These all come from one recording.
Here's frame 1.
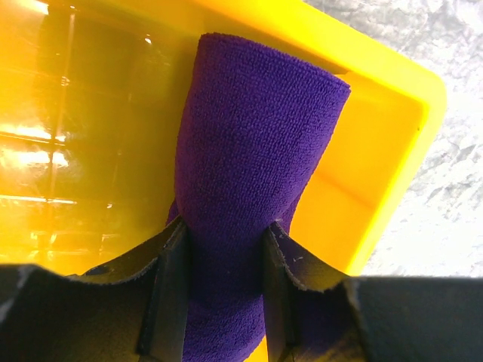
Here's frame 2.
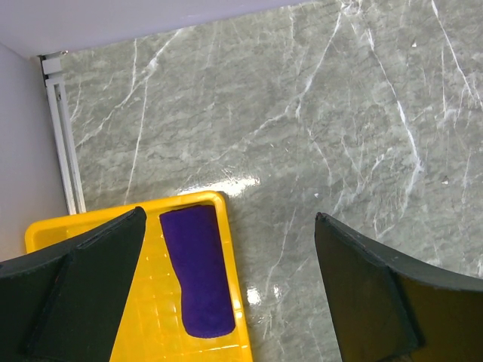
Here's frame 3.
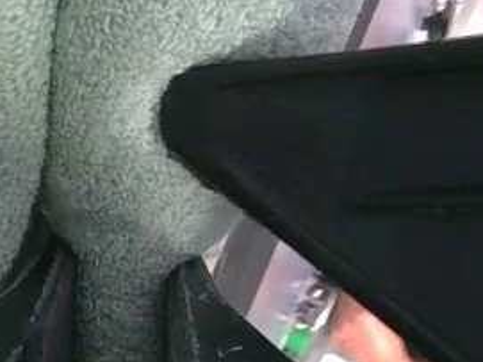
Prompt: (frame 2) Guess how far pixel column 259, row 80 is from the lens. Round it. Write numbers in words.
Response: forty-one centimetres

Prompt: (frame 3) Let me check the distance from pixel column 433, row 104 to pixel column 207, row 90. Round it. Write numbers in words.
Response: three centimetres

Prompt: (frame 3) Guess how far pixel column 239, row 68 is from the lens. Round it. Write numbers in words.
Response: eleven centimetres

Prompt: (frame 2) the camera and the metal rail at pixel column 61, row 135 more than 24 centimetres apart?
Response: yes

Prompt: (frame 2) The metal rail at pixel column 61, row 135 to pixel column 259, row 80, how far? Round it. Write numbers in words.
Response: thirty centimetres

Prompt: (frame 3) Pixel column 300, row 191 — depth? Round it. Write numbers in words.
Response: eleven centimetres

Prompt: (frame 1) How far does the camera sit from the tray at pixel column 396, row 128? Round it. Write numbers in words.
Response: fourteen centimetres

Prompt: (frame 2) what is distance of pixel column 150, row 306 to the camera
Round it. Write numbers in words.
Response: forty-one centimetres

